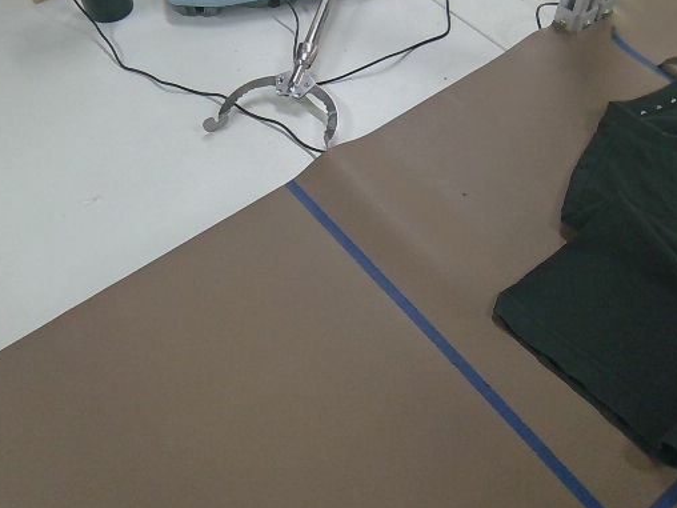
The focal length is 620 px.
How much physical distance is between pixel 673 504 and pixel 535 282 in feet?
0.628

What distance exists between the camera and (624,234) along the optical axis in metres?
0.544

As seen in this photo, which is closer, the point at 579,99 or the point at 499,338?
the point at 499,338

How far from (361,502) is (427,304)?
0.168 metres

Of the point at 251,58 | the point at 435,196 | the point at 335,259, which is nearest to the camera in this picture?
the point at 335,259

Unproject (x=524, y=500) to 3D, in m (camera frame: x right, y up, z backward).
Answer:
(0.130, -0.173, -0.435)

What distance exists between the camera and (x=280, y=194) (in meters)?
0.588

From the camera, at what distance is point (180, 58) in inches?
33.77

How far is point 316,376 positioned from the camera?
488 millimetres

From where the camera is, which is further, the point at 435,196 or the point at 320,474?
the point at 435,196

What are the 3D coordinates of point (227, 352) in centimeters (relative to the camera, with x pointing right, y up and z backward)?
(-9.1, -8.0, -50.1)

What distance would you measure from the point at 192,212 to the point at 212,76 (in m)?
0.230

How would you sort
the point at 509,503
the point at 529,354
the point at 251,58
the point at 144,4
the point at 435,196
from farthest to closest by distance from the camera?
the point at 144,4, the point at 251,58, the point at 435,196, the point at 529,354, the point at 509,503

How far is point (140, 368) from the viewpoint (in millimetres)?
494

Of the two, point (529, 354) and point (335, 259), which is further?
point (335, 259)

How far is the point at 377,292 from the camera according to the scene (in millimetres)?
528

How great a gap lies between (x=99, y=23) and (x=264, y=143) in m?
0.353

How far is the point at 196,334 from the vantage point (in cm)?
51.0

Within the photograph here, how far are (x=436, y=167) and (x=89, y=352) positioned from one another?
355mm

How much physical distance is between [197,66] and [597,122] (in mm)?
516

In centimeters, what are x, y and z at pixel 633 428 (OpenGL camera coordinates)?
(21.8, -12.9, -46.1)

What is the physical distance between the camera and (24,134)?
30.87 inches

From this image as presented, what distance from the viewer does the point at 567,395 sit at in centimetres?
47.7
